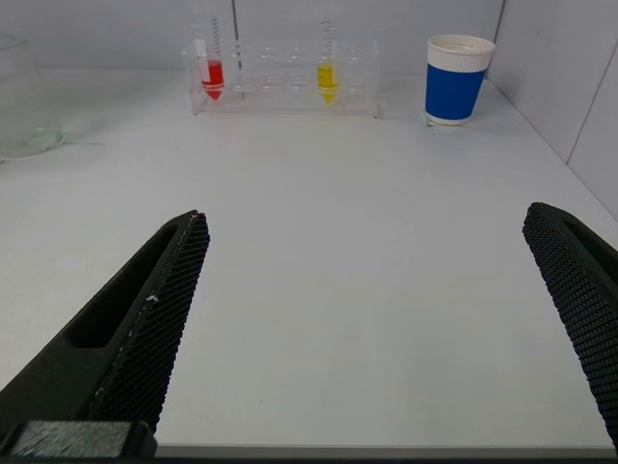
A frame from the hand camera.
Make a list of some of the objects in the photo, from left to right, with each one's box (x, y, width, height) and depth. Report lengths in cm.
- clear test tube rack: [183, 24, 197, 93]; 53.3 cm
- tube with red liquid: [194, 4, 31, 97]; 49.8 cm
- tube with yellow liquid: [317, 19, 22, 85]; 51.5 cm
- blue paper cup: [426, 35, 69, 91]; 46.9 cm

